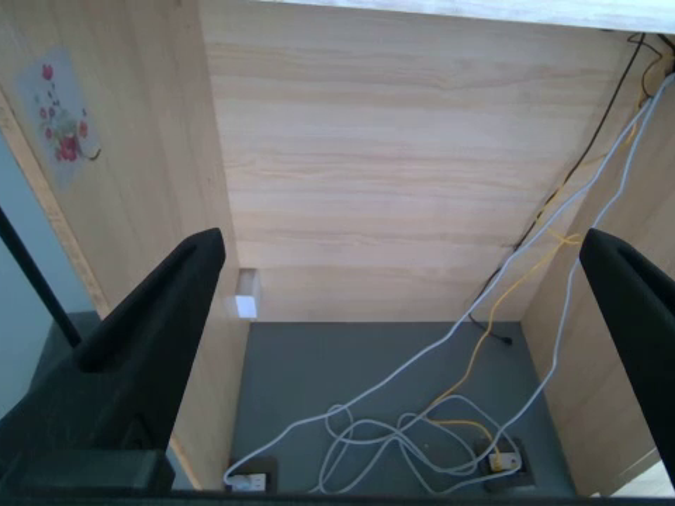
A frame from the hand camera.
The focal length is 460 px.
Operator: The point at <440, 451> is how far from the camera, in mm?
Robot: 1023
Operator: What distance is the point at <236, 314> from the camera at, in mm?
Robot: 1020
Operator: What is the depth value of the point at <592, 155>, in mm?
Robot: 879
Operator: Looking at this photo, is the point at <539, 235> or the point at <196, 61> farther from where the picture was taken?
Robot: point at <539, 235>
